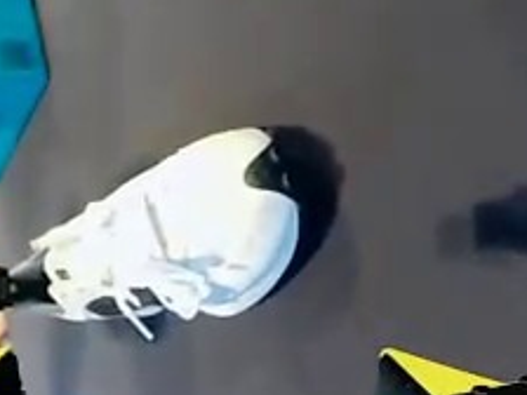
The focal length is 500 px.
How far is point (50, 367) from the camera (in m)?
0.77
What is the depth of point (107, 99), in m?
0.48
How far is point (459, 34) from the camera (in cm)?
20.2
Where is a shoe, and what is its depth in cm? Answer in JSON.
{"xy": [196, 236], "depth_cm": 27.1}
